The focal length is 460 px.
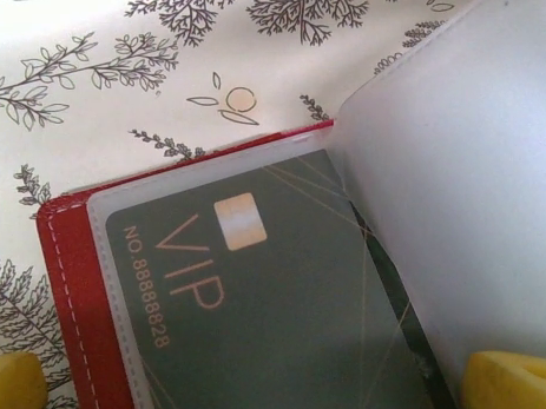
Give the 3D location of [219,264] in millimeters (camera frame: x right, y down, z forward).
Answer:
(-11, 12, 95)

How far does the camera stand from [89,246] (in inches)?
3.86

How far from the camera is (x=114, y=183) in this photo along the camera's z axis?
108 mm

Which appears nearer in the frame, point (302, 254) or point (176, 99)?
point (302, 254)

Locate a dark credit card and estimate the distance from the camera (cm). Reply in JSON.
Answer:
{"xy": [270, 321], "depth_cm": 9.1}

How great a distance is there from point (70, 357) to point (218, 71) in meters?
0.077

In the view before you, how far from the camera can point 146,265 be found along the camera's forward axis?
0.095 m

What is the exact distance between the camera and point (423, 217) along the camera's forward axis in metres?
0.094

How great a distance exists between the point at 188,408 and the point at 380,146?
0.212ft

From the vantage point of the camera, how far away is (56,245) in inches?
3.96

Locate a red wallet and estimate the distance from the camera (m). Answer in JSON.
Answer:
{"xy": [76, 285], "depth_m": 0.097}

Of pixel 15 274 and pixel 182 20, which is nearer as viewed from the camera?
pixel 15 274

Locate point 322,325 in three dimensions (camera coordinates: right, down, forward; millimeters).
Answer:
(10, 24, 91)

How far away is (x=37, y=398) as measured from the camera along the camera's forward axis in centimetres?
8.6

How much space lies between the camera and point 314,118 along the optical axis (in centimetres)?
11.5

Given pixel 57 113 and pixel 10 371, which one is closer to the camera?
pixel 10 371

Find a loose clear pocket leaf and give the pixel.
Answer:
(494, 179)

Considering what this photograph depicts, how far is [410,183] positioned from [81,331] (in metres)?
0.074

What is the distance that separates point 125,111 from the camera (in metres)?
0.115

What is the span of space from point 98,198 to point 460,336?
0.081m
